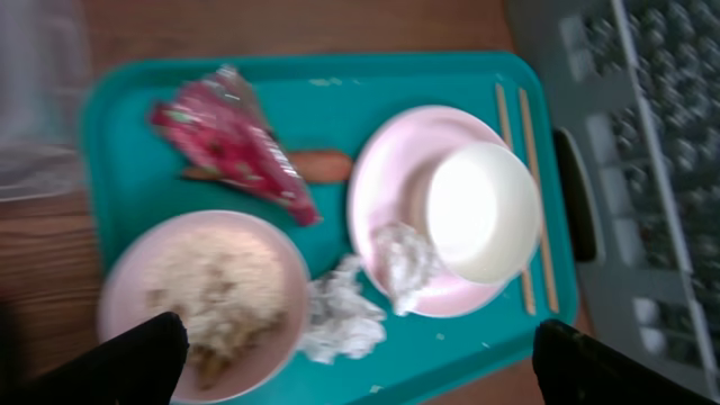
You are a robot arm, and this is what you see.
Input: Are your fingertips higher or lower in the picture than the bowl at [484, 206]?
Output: Lower
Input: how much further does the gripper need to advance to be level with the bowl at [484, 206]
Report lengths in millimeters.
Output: 252 mm
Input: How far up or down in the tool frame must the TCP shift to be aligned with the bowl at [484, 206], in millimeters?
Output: Down 89 mm
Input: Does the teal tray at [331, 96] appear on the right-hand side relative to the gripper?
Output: No
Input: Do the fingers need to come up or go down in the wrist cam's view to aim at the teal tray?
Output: Up
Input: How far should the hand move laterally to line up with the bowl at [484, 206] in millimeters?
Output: Right 121 mm
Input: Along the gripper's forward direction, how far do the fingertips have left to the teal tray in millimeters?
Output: 249 mm
